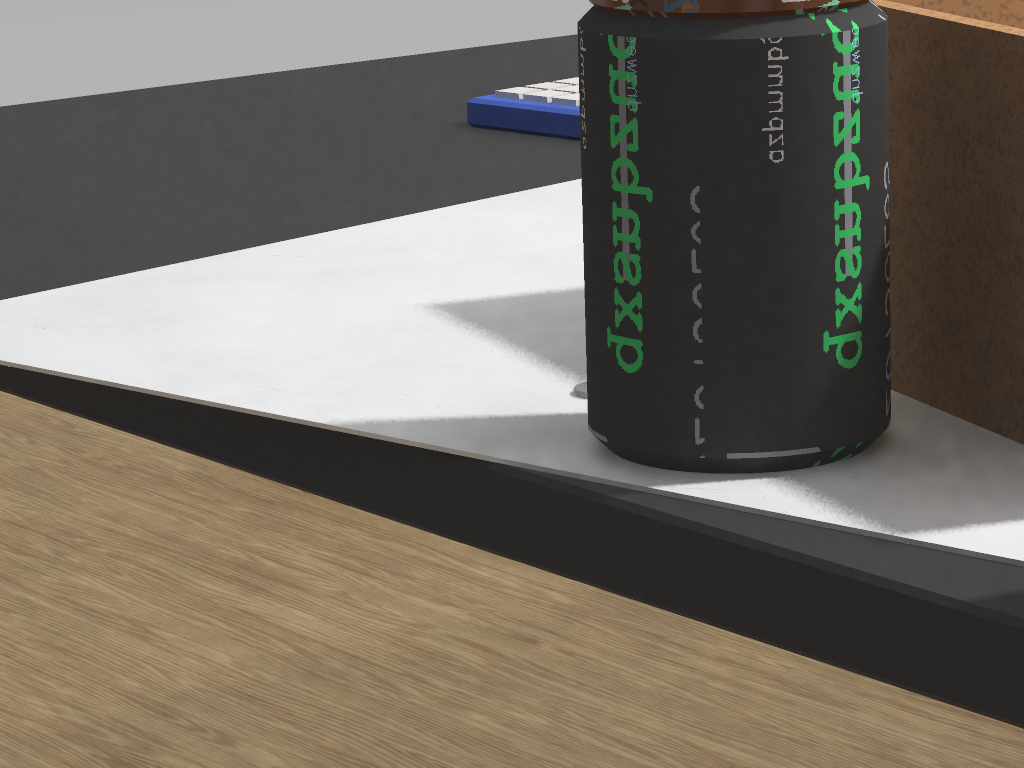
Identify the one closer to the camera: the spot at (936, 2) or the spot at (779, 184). spot at (779, 184)
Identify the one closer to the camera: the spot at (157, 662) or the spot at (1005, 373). spot at (1005, 373)
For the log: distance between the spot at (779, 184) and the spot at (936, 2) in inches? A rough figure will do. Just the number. 11
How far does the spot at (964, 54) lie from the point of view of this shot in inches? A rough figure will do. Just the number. 42
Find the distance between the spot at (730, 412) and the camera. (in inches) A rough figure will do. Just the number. 40
